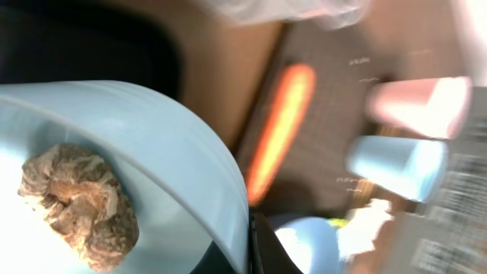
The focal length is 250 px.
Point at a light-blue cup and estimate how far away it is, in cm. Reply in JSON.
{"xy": [401, 163], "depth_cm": 28.6}
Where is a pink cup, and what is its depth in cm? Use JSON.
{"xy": [423, 105], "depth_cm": 29.0}
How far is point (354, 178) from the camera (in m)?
0.380
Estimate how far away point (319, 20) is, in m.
0.264
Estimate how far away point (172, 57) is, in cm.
18.1
